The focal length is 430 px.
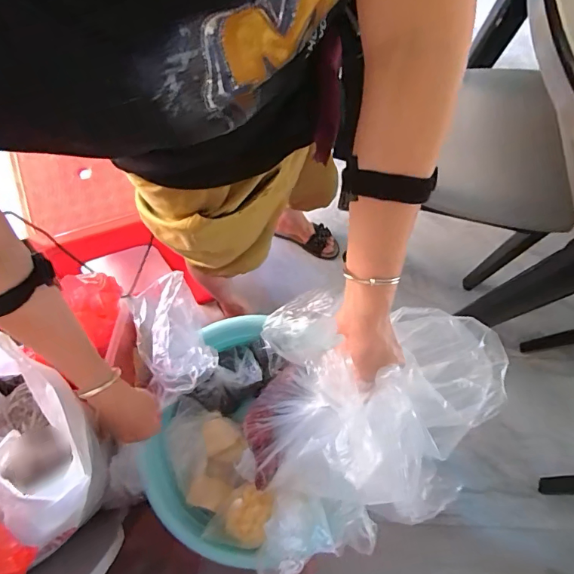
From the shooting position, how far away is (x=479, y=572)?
4.207 ft

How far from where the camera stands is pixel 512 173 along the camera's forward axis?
89.8cm

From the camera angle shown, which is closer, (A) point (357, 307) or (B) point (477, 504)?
(A) point (357, 307)

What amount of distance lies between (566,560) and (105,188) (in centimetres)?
162.3

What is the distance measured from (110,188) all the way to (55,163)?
0.121 meters

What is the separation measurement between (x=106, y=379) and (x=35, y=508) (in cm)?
14.3

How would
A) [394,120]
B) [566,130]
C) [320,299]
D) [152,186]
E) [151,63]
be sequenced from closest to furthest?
[151,63]
[394,120]
[152,186]
[320,299]
[566,130]

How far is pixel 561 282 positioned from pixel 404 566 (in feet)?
3.319

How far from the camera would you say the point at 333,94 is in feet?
1.354

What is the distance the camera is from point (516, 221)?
3.125 feet

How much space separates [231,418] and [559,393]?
4.087 feet

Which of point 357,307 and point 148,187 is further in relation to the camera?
point 148,187

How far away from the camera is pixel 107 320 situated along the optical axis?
0.663 meters

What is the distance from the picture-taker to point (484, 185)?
36.27 inches

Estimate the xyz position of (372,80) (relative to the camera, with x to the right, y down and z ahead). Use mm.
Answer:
(60, -146, 319)

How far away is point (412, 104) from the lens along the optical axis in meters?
0.309

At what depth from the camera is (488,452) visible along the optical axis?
4.858 ft

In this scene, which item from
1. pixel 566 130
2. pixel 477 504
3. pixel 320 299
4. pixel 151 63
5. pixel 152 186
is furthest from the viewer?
pixel 477 504

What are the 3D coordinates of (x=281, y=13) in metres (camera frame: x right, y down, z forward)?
(-0.004, -0.148, 0.244)

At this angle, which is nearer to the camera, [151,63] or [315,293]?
[151,63]

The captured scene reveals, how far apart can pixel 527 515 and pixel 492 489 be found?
0.384ft

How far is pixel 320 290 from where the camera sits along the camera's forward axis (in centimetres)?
66.3

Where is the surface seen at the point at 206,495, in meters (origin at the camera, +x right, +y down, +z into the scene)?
(-0.125, 0.322, 0.626)
